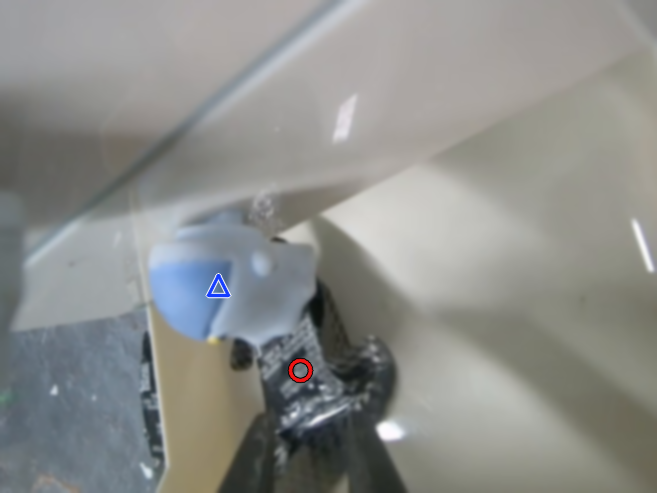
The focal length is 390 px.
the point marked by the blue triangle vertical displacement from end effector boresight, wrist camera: Up: 46 mm.
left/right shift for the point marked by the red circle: Left: 4 mm.
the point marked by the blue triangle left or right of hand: Left.
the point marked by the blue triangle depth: 67 mm.
